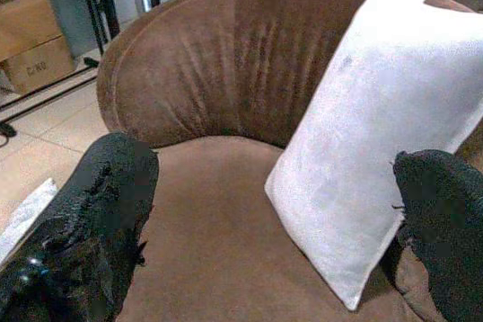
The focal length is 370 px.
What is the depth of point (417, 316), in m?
0.523
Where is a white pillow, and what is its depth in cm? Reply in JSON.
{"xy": [414, 76], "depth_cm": 44.1}
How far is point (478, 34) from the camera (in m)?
0.408
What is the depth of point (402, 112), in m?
0.448
